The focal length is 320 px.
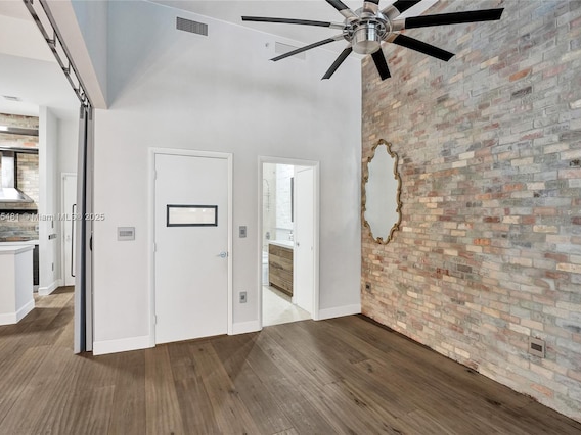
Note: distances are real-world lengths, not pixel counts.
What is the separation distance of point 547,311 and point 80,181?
14.4 feet

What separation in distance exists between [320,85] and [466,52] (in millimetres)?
1891

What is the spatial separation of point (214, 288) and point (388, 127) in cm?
301

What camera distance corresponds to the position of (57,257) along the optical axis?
6270mm

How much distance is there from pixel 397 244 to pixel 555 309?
5.83 ft

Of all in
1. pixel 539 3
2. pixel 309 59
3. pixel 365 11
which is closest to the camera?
pixel 365 11

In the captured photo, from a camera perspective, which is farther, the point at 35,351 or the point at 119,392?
the point at 35,351

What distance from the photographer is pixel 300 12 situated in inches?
143

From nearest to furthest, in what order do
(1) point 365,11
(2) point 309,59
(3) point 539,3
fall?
(1) point 365,11
(3) point 539,3
(2) point 309,59

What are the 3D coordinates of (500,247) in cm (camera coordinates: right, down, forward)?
(186, 27, 275)

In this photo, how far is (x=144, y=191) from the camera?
3.53 metres

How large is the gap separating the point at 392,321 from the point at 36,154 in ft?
23.6

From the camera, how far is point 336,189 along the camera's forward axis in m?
4.54

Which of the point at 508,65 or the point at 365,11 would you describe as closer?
the point at 365,11

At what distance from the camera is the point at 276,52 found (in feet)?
13.6

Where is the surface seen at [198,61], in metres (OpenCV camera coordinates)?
(-1.07, -1.83, 3.77)

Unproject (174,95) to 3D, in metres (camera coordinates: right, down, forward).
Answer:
(-1.31, -1.38, 3.65)

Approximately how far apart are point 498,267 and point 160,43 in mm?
4162

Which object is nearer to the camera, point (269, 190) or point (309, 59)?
point (309, 59)

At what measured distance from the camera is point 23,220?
628 cm

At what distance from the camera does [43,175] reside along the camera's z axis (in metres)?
5.61

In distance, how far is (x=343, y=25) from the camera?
84.2 inches

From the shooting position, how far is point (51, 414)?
2.41 metres
